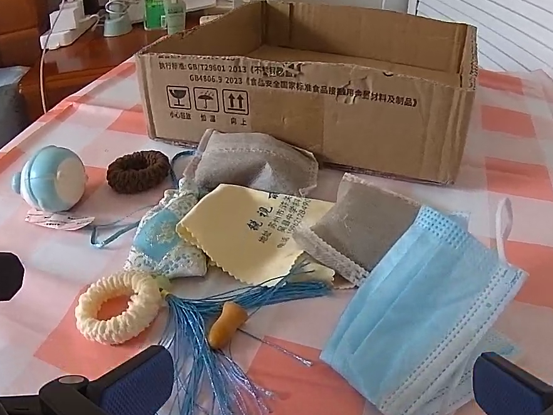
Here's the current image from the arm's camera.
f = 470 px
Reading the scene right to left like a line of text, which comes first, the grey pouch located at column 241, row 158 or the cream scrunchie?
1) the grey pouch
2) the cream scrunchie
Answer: 1
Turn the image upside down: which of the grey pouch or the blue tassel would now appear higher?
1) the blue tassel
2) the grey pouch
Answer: 1
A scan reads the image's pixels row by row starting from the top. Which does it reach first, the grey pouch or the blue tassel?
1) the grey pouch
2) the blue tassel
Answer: 1
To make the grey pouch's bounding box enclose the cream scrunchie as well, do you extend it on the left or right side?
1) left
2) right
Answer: 1
